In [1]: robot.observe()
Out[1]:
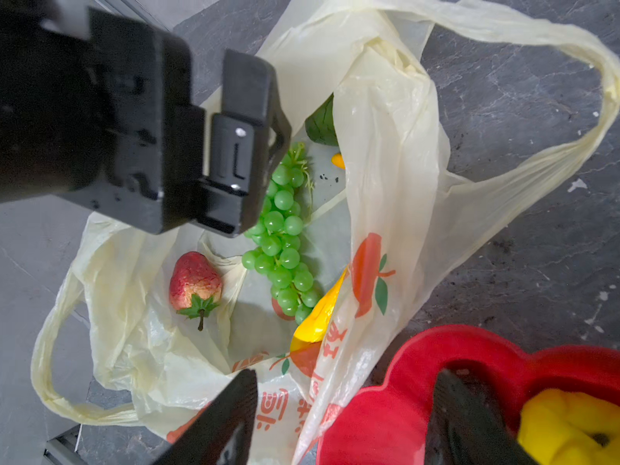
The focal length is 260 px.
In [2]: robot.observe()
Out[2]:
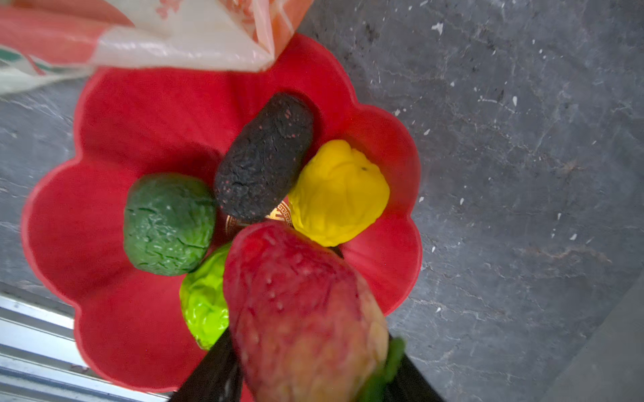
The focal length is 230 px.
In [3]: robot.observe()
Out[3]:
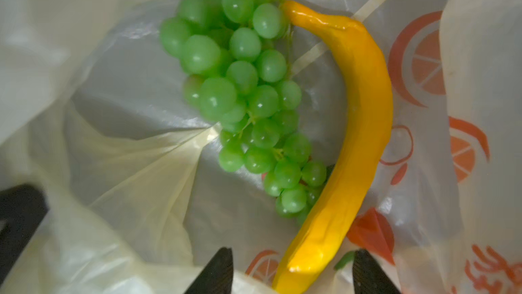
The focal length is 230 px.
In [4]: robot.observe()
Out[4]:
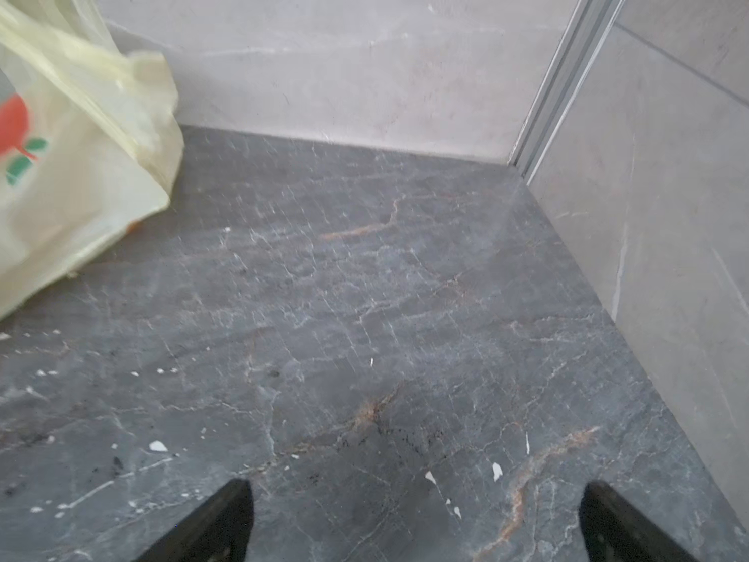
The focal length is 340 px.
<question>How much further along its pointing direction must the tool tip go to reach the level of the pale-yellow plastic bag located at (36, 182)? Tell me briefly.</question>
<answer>Looks like 12.4 cm.</answer>
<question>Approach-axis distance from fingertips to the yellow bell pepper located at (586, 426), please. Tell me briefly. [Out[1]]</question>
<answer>Around 1.1 cm to go.</answer>
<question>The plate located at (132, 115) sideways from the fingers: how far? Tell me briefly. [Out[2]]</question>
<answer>Best guess: 10.1 cm left.</answer>
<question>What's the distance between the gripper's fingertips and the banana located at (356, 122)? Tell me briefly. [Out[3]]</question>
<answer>9.5 cm from the fingertips.</answer>
